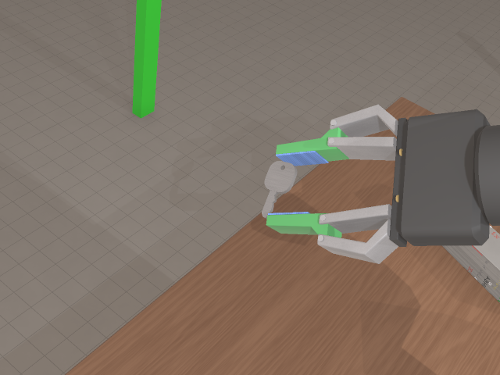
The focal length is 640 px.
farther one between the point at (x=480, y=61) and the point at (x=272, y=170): the point at (x=480, y=61)
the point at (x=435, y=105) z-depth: 7.2 ft
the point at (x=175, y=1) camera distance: 8.0 ft
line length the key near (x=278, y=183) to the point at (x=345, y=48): 6.4 ft
